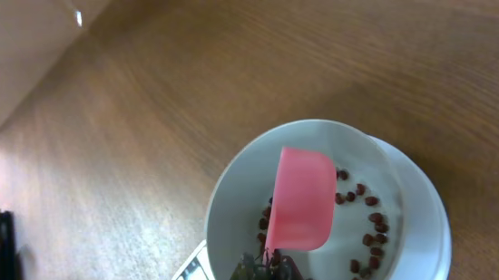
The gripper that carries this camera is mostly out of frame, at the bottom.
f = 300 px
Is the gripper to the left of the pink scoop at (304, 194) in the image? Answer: yes
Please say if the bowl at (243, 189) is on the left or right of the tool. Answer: I'd say left.
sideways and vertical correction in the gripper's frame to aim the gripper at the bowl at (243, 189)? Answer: You'd move 2.1 cm to the left and 3.3 cm down.
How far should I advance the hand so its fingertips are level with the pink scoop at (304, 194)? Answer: About 1.9 cm along the axis.
